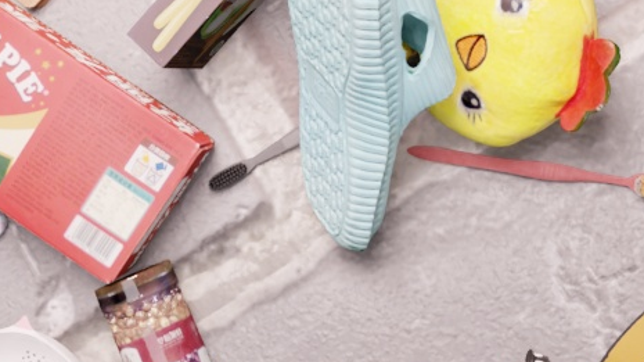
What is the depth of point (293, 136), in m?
0.858
